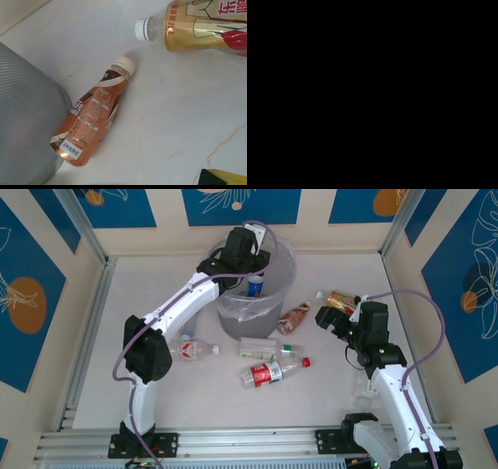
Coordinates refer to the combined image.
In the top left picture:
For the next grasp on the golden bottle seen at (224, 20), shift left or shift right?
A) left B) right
B
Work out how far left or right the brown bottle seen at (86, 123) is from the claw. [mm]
12 mm to the left
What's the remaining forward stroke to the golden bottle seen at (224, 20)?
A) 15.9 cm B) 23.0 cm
A
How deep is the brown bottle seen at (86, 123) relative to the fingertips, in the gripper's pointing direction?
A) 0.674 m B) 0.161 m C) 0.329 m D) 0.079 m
B
